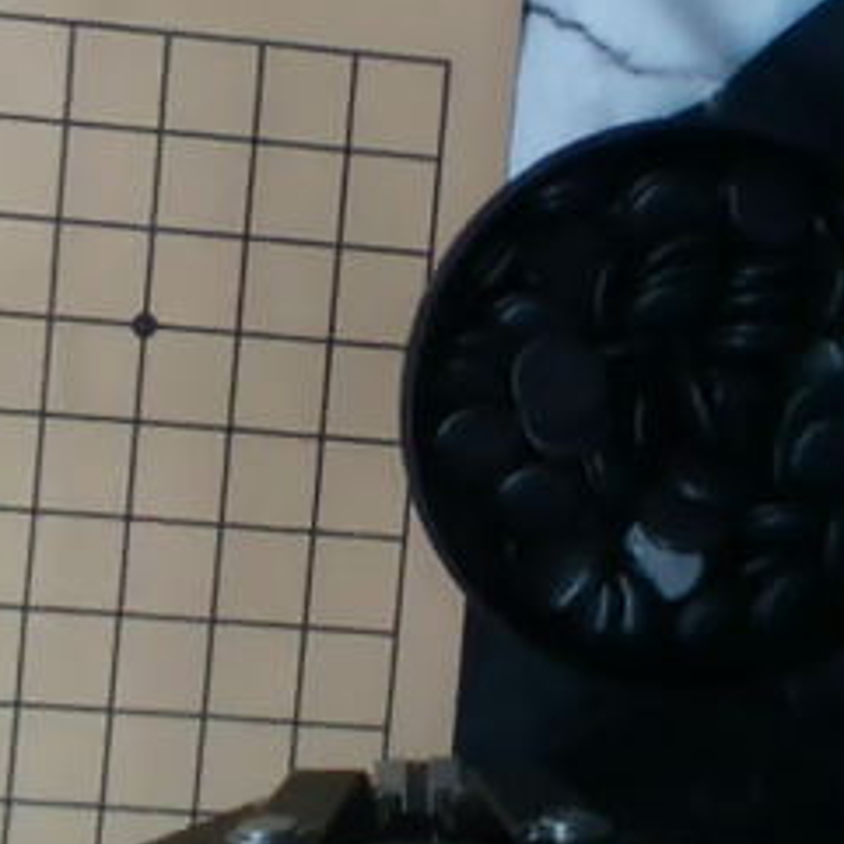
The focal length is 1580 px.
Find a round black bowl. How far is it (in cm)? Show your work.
Pixel: (691, 425)
Opposite edges: (585, 670), (794, 147)
Apparent size = √((794 - 585)² + (670 - 147)²) = 563 px
Physical size ≈ 12.7 cm
Distance = focal length × physical size / apparent size = 1580 × 12.7 / 563 = 35.6 cm
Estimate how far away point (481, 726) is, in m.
0.39
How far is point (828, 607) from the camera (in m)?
0.36
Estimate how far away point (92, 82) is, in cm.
38.0
